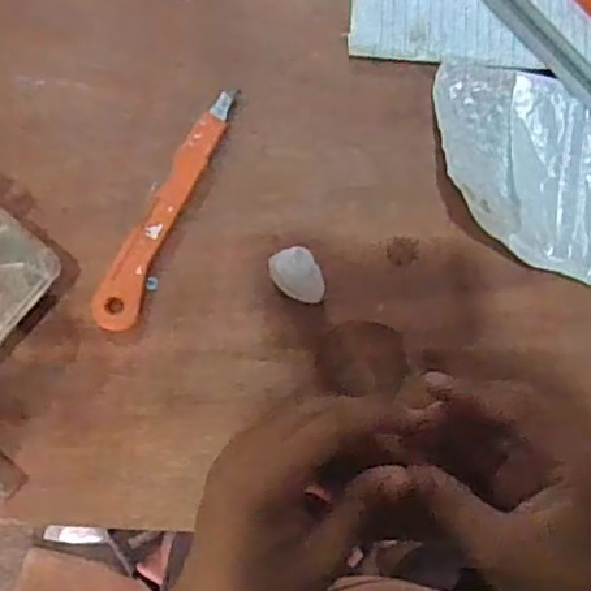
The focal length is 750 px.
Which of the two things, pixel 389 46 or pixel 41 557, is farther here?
pixel 41 557

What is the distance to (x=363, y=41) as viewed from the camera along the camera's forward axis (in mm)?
433

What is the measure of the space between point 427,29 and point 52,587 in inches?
44.84

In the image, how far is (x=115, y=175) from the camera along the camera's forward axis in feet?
1.41

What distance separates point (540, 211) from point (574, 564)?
0.19m

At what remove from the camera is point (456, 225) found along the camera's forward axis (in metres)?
0.42

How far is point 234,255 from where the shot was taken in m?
0.41

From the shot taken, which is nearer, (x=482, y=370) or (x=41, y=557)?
(x=482, y=370)

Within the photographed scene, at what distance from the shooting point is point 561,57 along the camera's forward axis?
1.408 feet

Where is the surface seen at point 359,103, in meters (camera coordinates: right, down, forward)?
(0.038, -0.106, 0.436)

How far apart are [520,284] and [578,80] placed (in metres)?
0.12

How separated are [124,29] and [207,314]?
165mm

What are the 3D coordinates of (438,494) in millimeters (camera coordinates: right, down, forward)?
(70, 98, 353)

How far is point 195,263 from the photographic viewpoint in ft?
1.36

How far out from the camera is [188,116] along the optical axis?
43.3cm

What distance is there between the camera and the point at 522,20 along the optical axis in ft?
1.42

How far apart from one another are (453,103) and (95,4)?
0.671 feet

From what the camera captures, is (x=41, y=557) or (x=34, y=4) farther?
(x=41, y=557)

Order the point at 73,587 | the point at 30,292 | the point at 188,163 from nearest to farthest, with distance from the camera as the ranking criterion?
the point at 30,292
the point at 188,163
the point at 73,587

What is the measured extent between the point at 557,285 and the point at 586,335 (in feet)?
0.11

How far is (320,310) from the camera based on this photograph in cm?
41.4

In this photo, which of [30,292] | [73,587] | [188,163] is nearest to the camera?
[30,292]

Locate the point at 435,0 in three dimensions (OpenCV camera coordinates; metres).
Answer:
(0.080, -0.163, 0.436)
